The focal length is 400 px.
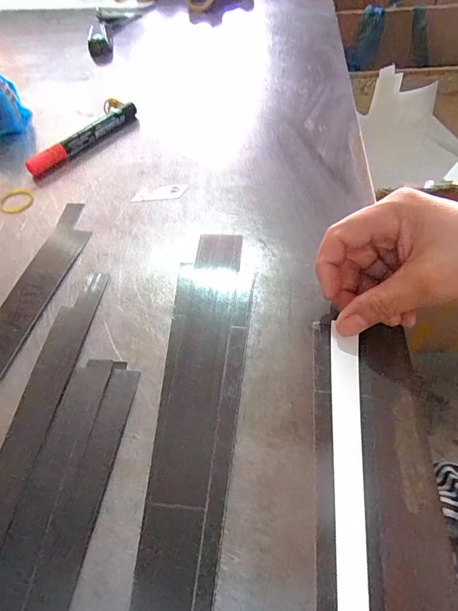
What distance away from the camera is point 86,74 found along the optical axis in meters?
0.526

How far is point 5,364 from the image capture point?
25.8 cm

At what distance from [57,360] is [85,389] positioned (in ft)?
0.103

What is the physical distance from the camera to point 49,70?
0.551m

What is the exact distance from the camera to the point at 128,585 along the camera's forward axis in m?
0.180

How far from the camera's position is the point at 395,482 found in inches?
7.93

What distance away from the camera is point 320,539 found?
7.40 inches

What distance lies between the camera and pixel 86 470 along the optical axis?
21.5 centimetres

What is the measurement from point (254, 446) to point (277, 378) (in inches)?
1.72

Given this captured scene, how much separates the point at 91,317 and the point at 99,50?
47.8 cm

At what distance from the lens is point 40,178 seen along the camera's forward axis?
383 mm

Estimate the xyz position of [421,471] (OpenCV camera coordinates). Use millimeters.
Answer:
(100, 86, 204)

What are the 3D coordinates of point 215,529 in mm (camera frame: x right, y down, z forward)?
(-6, 109, 192)

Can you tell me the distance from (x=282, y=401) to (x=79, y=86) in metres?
0.486

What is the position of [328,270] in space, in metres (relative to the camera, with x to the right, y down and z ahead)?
(0.062, -0.022, 0.247)

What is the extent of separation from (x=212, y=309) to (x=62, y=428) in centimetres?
11.7

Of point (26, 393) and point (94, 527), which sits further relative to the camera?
point (26, 393)

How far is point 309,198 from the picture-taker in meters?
0.350

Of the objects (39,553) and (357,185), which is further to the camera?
(357,185)

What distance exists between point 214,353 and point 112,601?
0.133 meters

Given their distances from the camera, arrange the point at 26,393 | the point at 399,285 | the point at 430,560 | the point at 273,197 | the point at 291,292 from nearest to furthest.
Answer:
the point at 430,560
the point at 399,285
the point at 26,393
the point at 291,292
the point at 273,197

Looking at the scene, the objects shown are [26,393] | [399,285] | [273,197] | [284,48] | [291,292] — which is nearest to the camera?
[399,285]

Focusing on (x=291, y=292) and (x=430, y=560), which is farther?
(x=291, y=292)
